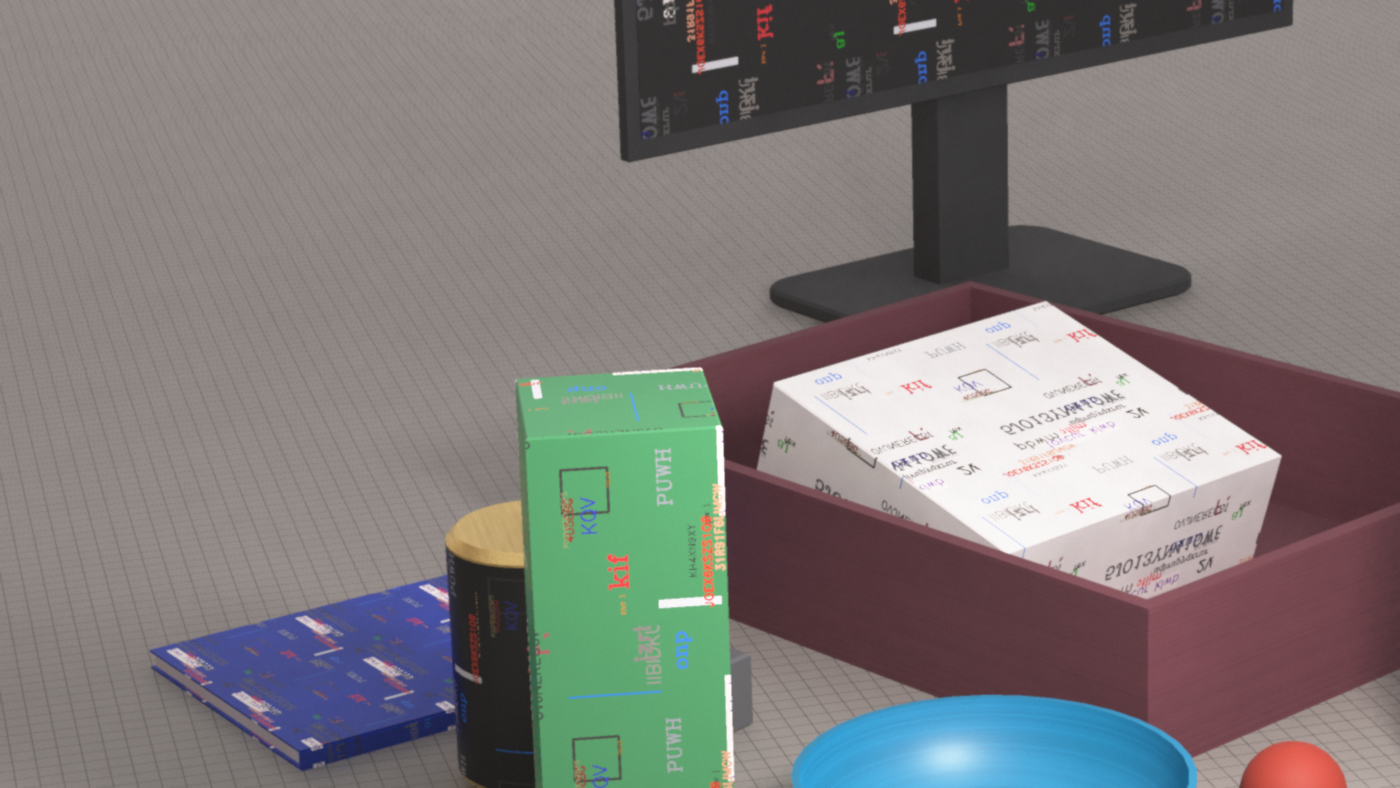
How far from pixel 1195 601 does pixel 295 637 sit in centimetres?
42.6

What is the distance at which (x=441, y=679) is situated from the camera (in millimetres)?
1611

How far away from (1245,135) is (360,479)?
2.949 feet

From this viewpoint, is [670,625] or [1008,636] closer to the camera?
[670,625]

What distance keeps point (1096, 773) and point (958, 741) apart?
59mm

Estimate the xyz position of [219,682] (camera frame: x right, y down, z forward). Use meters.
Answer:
(-0.215, 0.129, 1.616)

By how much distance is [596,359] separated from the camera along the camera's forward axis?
210.0cm

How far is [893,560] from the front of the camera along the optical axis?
159.7 centimetres

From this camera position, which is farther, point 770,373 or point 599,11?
point 599,11

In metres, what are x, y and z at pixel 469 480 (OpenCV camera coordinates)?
(-0.121, 0.046, 1.900)

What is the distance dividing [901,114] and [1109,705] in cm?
119.8

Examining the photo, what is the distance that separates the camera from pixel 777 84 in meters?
2.067

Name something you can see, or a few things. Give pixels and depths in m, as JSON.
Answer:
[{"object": "monitor", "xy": [956, 119], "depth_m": 2.167}]

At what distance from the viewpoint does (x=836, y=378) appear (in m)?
1.696

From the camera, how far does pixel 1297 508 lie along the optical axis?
1804 millimetres

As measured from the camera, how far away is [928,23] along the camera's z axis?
2.124 meters

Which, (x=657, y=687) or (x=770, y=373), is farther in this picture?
(x=770, y=373)

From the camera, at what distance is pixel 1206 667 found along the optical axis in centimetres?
151.7
